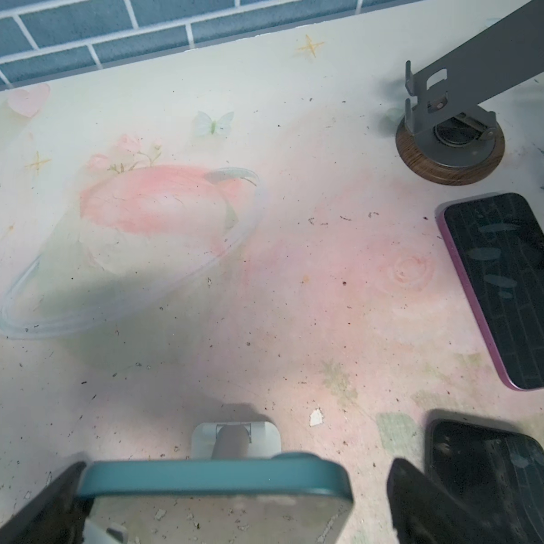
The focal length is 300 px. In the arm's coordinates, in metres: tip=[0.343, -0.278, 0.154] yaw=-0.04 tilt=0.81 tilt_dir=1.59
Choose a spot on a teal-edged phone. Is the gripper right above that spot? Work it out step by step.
Teal-edged phone: at (214, 481)
Spot straight below the gripper: (233, 474)
Offset right in the picture ≈ -0.003 m
Offset up in the picture ≈ 0.003 m
Picture right, in the arm's axes = (cos(yaw), sin(yaw)) = (cos(-0.04), sin(-0.04)) = (0.999, -0.040)
Picture up, in the arm's axes = (-sin(yaw), cos(yaw)) = (0.040, 0.999)
Move = offset right × picture right + offset up × picture up = -0.003 × (0.999, -0.040) + 0.003 × (0.040, 0.999) = (-0.003, 0.003) m
Target = tip + move = (0.343, -0.278) + (-0.003, 0.003) = (0.340, -0.275) m
Length of the move = √((-0.003)² + 0.003²) = 0.004 m
Lined up (within 0.02 m)? 0.004 < 0.02, so yes
